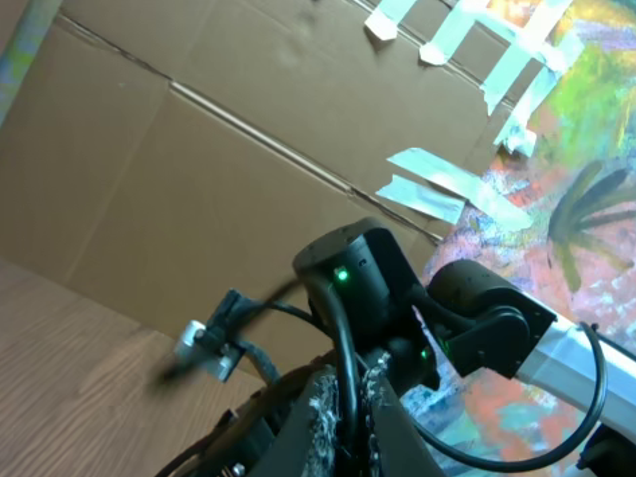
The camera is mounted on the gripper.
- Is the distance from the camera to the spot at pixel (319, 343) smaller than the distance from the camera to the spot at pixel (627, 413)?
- nope
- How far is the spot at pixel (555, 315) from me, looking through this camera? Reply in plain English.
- The distance between the lens and the spot at pixel (555, 315) is 29 centimeters.
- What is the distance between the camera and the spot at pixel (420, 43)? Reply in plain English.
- Relative to the camera, the spot at pixel (420, 43) sits at a depth of 83 centimeters.
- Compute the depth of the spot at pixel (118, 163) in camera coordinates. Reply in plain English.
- The spot at pixel (118, 163) sits 85 centimeters from the camera.
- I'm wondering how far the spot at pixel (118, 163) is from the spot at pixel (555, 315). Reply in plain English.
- The real-world distance between the spot at pixel (555, 315) and the spot at pixel (118, 163) is approximately 79 centimeters.
